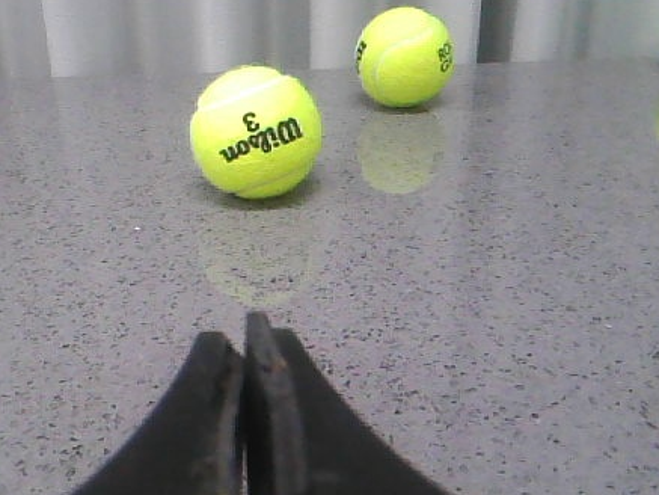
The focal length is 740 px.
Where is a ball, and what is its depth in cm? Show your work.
Pixel: (255, 124)
Endpoints: (190, 132), (321, 132)
Size in pixels = 321 - 190 = 131 px
Real size ~ 6.6 cm
Depth = focal length * real size / size in pixels = 740 * 6.6 / 131 = 37.3 cm
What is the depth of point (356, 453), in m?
0.081
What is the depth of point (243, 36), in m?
0.649
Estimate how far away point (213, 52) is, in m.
0.642
